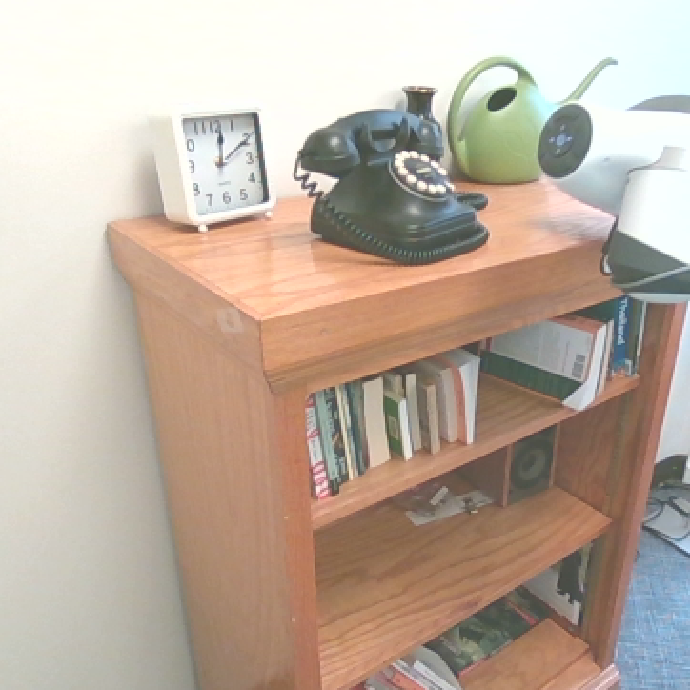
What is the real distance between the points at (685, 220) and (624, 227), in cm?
5.6
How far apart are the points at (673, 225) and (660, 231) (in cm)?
1.2
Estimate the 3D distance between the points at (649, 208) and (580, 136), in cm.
9.0
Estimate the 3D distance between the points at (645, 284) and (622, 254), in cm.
3.5
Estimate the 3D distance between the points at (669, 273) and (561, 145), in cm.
15.5
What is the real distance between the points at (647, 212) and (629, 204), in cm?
2.4
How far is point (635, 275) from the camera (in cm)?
69.0
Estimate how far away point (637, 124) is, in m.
0.68
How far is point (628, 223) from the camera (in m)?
0.70
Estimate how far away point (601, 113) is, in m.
0.68
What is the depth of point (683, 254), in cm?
67.1
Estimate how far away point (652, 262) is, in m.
0.68
